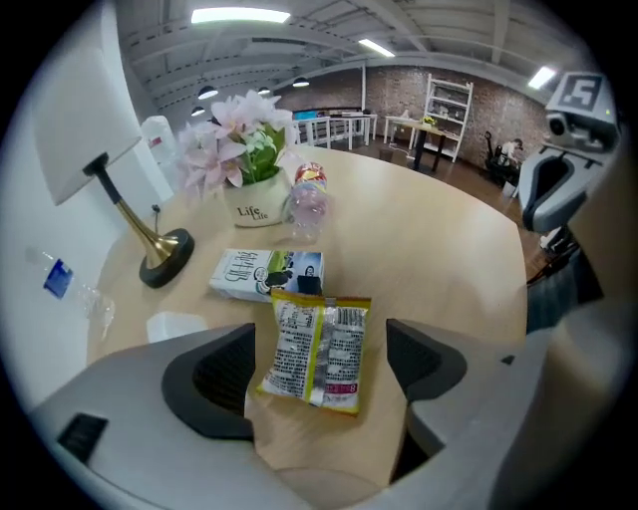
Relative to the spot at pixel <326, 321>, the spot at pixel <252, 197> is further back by 100mm.
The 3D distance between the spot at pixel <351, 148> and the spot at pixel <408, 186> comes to 3731mm.
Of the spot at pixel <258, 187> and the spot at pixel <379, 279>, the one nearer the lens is the spot at pixel <379, 279>.
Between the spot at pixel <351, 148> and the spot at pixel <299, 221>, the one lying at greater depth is the spot at pixel <351, 148>.
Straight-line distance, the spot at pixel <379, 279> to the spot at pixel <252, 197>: 214mm.
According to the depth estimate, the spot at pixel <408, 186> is 318mm from the camera.
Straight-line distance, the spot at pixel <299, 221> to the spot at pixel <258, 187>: 81mm.
